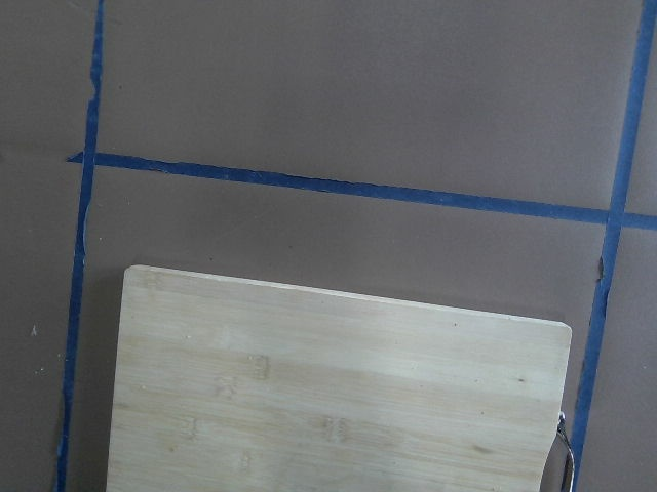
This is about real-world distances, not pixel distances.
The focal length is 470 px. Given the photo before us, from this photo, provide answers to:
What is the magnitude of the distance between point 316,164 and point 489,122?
130 millimetres

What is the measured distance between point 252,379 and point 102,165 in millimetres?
207

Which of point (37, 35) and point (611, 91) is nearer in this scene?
point (611, 91)

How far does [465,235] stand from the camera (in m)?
0.353

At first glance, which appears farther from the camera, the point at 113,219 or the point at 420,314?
the point at 113,219

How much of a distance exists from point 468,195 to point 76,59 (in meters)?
0.324

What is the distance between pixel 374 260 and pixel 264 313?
0.092 m

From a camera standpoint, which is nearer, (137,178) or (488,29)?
(488,29)

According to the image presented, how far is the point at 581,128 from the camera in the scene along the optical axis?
0.341 m

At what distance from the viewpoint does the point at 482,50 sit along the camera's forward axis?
13.59 inches

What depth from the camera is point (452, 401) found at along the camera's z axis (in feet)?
1.137

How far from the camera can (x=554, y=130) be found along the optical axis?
0.343 metres

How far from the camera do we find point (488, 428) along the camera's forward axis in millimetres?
345

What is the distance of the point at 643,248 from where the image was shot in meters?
0.341

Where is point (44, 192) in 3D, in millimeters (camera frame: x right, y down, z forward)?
(-231, -42, 384)

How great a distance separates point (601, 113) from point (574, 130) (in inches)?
0.86

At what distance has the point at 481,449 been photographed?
346 mm

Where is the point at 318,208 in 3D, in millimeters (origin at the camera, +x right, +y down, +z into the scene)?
(-8, -28, 363)

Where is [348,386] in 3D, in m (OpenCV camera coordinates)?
(0.014, 0.106, 0.353)

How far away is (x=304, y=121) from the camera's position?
14.20 inches

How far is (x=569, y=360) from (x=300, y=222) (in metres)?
0.225
